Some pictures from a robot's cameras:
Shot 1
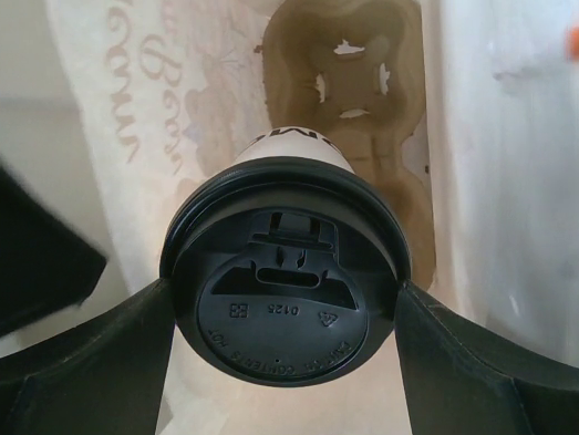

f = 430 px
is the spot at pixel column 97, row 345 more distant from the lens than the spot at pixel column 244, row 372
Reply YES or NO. NO
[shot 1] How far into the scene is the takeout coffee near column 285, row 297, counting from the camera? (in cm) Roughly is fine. approximately 14 centimetres
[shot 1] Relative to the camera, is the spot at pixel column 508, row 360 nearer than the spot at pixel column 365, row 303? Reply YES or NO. YES
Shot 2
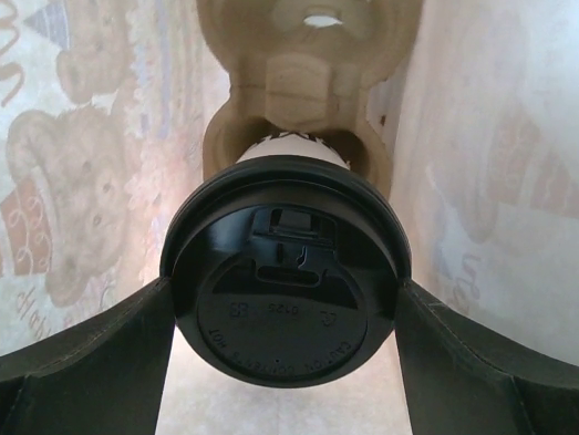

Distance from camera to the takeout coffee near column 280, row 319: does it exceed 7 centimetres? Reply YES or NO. YES
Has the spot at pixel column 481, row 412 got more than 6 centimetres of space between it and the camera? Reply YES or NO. YES
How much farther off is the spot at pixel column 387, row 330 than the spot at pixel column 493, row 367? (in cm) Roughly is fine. approximately 7 centimetres
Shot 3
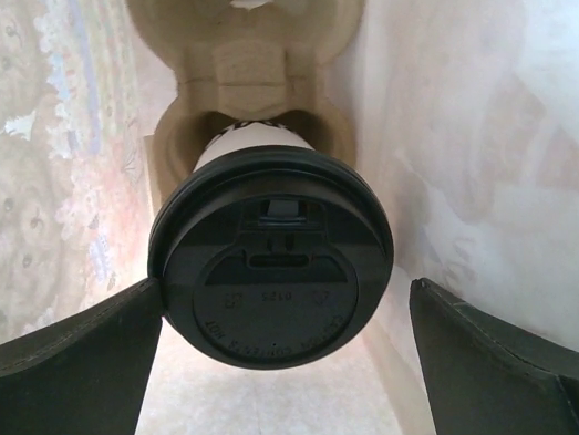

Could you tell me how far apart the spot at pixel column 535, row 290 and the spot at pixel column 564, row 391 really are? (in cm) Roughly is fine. approximately 5 centimetres
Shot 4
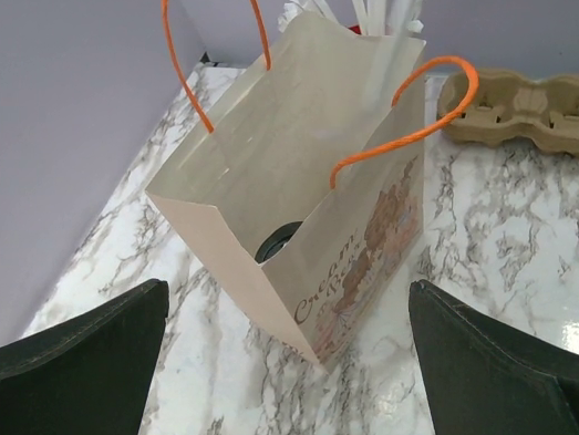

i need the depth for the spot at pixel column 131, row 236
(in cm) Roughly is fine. approximately 65 centimetres
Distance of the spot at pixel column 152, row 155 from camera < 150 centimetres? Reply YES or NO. YES
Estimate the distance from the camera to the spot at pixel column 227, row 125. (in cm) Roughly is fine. approximately 34 centimetres
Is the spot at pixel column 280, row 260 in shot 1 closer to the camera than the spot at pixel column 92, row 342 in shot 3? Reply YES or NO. NO
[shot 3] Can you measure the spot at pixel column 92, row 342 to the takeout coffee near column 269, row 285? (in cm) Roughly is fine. approximately 5 centimetres
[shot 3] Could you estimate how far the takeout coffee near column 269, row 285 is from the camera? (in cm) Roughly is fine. approximately 13 centimetres
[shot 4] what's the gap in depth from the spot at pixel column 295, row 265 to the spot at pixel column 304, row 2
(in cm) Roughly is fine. approximately 21 centimetres
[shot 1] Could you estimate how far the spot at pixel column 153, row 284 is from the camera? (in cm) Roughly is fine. approximately 14 centimetres
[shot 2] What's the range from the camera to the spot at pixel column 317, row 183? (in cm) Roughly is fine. approximately 13 centimetres
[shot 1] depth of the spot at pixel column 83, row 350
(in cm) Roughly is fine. approximately 9 centimetres
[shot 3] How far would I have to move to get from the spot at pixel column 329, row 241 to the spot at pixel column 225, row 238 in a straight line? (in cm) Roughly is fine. approximately 3 centimetres
